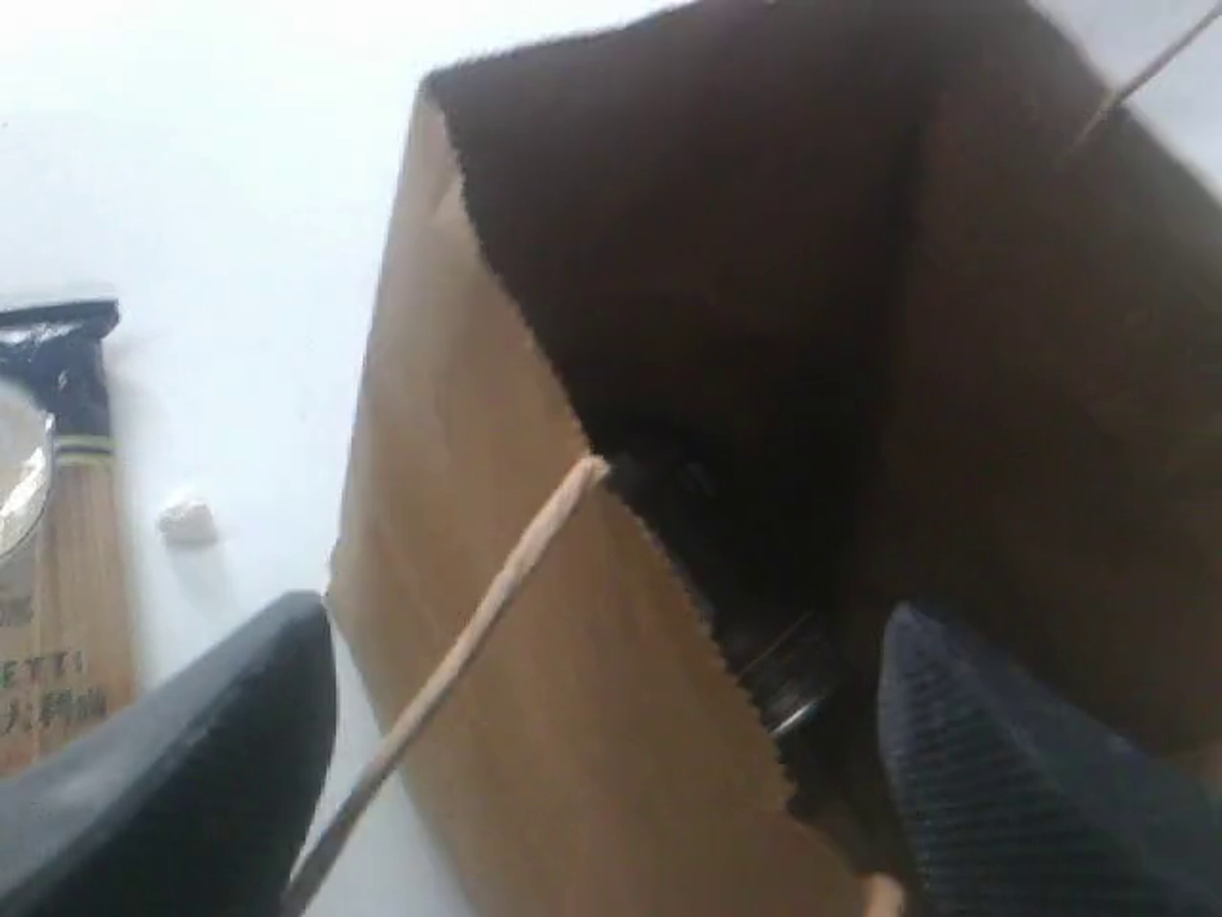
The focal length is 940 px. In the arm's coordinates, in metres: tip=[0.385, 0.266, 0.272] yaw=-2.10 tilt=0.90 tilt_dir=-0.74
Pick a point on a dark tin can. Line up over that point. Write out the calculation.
Dark tin can: at (793, 677)
Where the gripper would land: (403, 859)
Offset right in the picture ≈ 0.015 m
Offset up in the picture ≈ -0.005 m (as if seen from straight overhead; perspective puts the point's pixel above the landing spot)
Picture right, in the arm's axes = (cos(yaw), sin(yaw)) = (cos(-2.10), sin(-2.10)) = (-0.505, -0.863)
Picture up, in the arm's axes = (-sin(yaw), cos(yaw)) = (0.863, -0.505)
Move = offset right × picture right + offset up × picture up = 0.015 × (-0.505, -0.863) + (-0.005) × (0.863, -0.505) = (-0.012, -0.010) m
Target = tip + move = (0.385, 0.266) + (-0.012, -0.010) = (0.373, 0.256) m
Distance to move = √((-0.012)² + (-0.010)²) = 0.016 m
Already lined up (within 0.02 m)? 0.016 < 0.02, so yes
